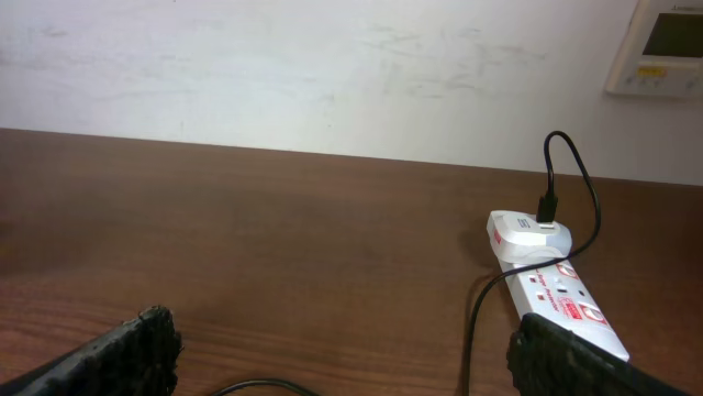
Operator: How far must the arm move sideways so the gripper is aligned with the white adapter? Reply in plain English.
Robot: For the fingers to line up with the white adapter, the hand should shift 17.7 cm to the right.
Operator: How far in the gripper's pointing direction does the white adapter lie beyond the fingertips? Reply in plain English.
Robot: The along-axis distance from the fingertips to the white adapter works out to 17.7 cm.
